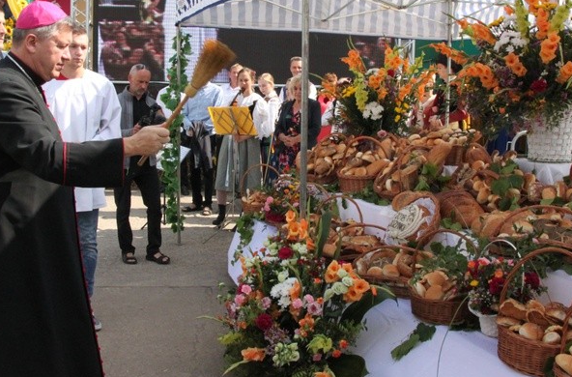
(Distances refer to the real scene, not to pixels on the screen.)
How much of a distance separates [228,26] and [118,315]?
4377 millimetres

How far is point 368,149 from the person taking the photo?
17.6ft

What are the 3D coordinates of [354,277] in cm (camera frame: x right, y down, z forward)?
(32, 41, 336)

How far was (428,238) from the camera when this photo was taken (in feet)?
11.6

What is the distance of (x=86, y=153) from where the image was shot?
2456 mm

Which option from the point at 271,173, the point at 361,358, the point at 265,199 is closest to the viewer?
the point at 361,358

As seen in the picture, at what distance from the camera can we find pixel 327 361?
3410mm

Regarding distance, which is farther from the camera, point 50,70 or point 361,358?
point 361,358

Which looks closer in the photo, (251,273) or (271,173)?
(251,273)

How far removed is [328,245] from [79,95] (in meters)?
1.94

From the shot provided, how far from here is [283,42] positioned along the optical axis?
12.4 m

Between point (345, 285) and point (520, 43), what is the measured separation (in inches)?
65.8

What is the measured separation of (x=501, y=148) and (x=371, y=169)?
10.4 ft

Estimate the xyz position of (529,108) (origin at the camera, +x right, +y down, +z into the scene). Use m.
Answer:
(1.34, -0.44, 3.93)

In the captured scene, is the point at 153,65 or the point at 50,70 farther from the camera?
the point at 153,65

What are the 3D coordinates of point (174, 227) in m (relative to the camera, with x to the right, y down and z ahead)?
(-1.13, 0.40, 7.40)

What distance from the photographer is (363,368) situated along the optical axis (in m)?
3.26

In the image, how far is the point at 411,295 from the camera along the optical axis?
3.23 metres

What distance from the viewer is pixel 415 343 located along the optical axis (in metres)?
3.08

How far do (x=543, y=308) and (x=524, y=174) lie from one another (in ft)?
4.62

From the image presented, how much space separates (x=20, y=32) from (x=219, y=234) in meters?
5.59

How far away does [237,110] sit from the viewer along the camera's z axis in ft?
26.1

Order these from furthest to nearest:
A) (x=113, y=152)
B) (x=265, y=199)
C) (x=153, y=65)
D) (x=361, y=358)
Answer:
(x=153, y=65) → (x=265, y=199) → (x=361, y=358) → (x=113, y=152)
